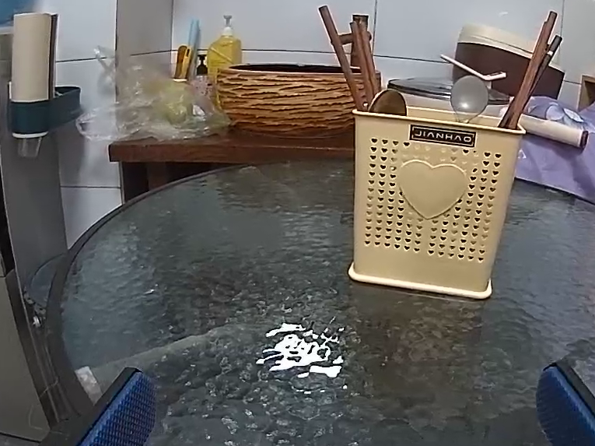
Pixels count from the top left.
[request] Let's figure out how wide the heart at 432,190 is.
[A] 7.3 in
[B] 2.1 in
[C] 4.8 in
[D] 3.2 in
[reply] [B] 2.1 in
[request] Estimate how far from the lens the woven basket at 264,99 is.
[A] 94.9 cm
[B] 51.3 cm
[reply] [A] 94.9 cm
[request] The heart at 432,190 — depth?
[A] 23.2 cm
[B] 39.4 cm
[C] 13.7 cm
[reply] [B] 39.4 cm
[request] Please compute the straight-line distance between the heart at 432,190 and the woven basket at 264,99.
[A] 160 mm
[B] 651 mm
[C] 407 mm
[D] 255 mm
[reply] [B] 651 mm
